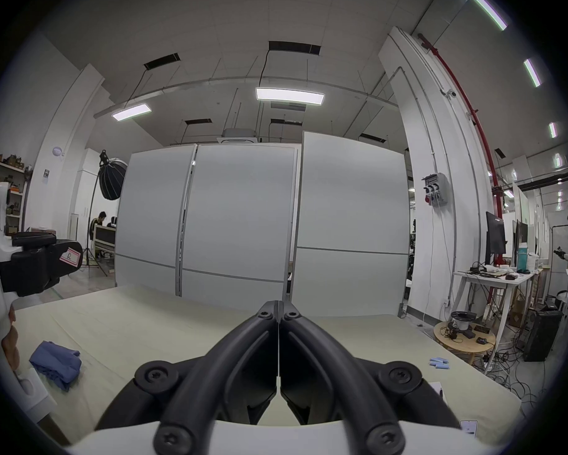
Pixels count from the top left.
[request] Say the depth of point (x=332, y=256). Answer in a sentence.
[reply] I'd estimate 1.46 m.
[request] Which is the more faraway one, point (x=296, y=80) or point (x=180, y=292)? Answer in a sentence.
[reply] It would be point (x=296, y=80).
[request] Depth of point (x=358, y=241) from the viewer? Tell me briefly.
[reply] Approximately 1.49 m.
